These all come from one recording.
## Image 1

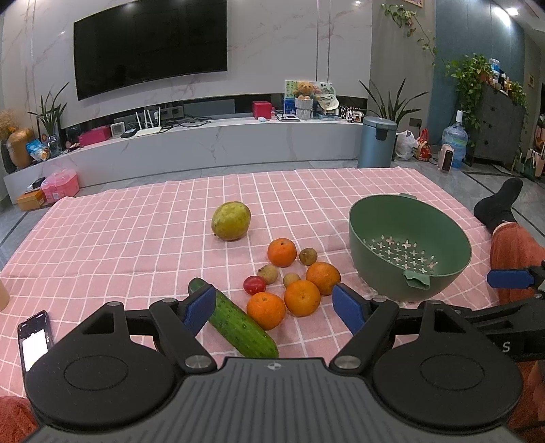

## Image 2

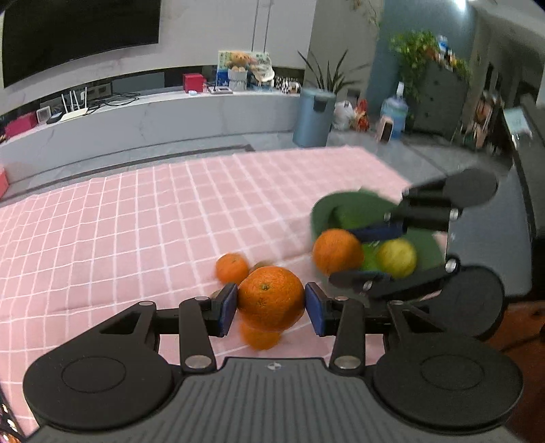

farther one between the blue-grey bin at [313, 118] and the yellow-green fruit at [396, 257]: The blue-grey bin
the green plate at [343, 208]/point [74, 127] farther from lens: Point [74, 127]
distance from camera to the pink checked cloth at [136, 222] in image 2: 0.38 m
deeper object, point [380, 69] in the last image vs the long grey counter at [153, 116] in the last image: Point [380, 69] in the last image
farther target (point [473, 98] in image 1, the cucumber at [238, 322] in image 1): Point [473, 98] in image 1
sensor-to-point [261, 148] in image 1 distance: 1.74 m
